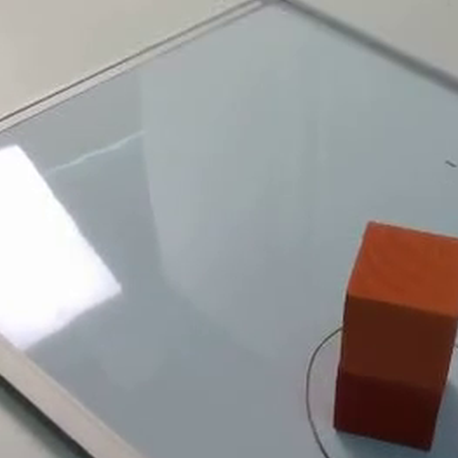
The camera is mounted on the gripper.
depth of the orange cube seen at 408,298
Measure in mm.
The distance from the camera to the orange cube seen at 408,298 is 448 mm.
Checking: how far is the red cube seen at 387,403 from my camera right now, in mm?
The range from the camera to the red cube seen at 387,403 is 494 mm.
In this image, is the orange cube seen at 408,298 narrower than 90 mm?
yes
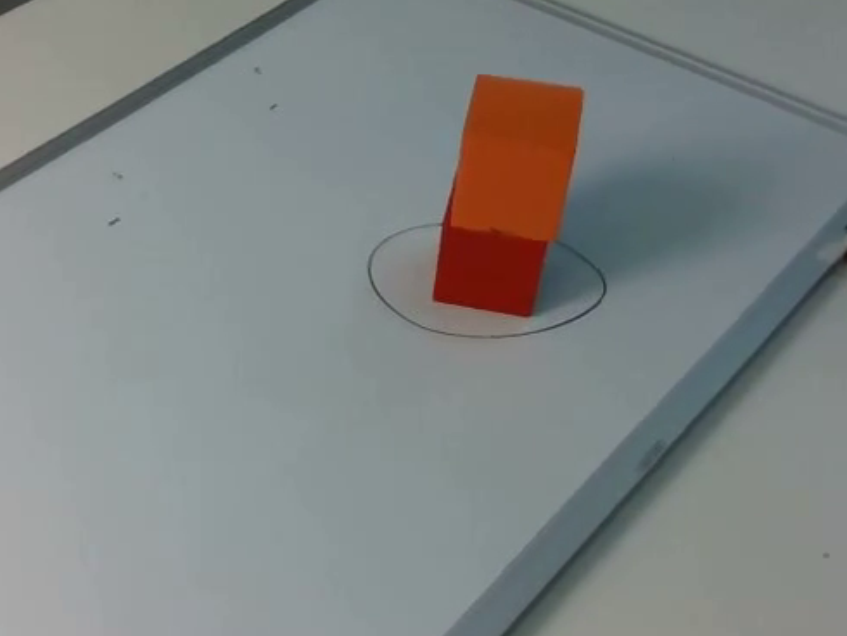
depth of the orange cube seen at 521,156
Measure in mm.
The distance from the camera to the orange cube seen at 521,156 is 466 mm.
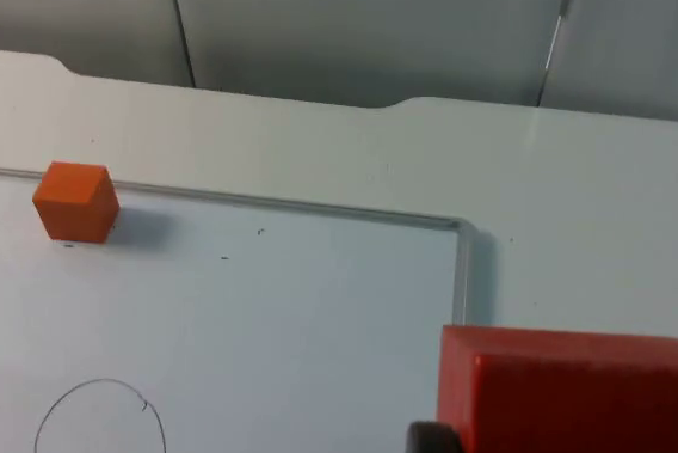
depth of the red cube seen at 579,416
Measure in mm.
The distance from the camera to the red cube seen at 579,416 is 105 mm.
